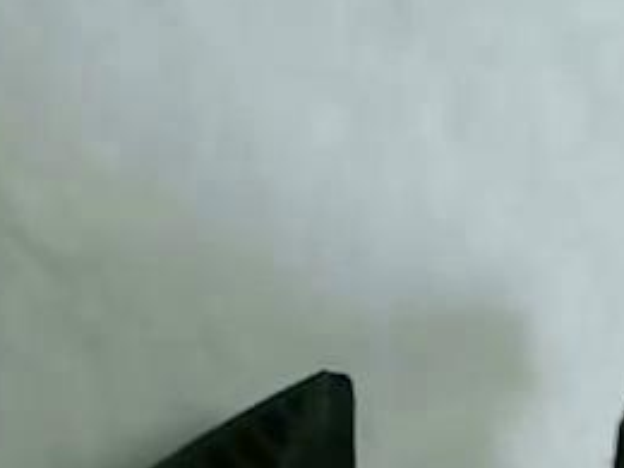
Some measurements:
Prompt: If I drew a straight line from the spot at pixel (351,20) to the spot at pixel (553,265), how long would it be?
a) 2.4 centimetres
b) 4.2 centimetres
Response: b

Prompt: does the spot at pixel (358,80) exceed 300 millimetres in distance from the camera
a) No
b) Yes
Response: a

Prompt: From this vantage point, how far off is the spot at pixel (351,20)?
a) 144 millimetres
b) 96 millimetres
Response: a

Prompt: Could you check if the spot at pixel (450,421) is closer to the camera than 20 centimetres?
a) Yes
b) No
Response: a

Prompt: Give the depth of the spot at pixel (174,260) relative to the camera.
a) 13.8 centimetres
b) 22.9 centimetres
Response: a

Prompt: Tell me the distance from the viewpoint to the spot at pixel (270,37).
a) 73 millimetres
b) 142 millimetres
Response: b

